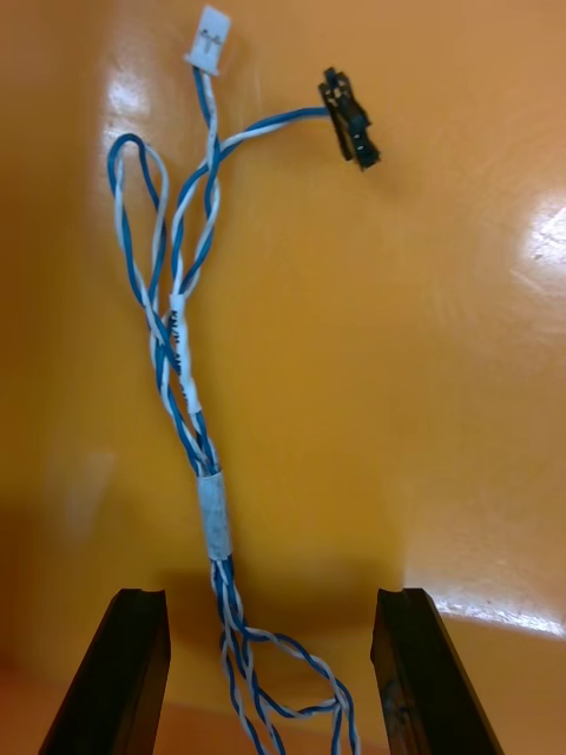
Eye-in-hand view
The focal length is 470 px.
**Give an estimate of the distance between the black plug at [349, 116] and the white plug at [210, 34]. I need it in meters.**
0.028 m

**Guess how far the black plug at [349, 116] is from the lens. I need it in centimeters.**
6.8 cm

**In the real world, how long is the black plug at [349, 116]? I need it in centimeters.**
1.5 cm

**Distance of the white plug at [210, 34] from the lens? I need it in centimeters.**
7.4 cm

